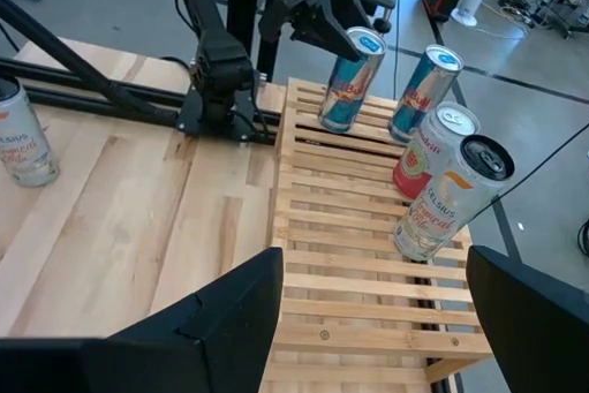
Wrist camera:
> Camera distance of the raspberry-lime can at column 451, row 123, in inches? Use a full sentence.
Seen from the camera, the raspberry-lime can at column 451, row 123 lies at a depth of 16.4 inches.
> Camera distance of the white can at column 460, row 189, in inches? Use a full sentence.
Seen from the camera, the white can at column 460, row 189 lies at a depth of 13.3 inches.
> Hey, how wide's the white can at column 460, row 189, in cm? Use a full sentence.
To grasp the white can at column 460, row 189, the gripper must open about 5.1 centimeters.
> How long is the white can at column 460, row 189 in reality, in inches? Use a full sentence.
Physically, the white can at column 460, row 189 is about 6.2 inches in length.
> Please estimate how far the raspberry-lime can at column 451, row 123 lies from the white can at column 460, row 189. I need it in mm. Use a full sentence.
Going straight from the raspberry-lime can at column 451, row 123 to the white can at column 460, row 189 covers 110 millimeters.
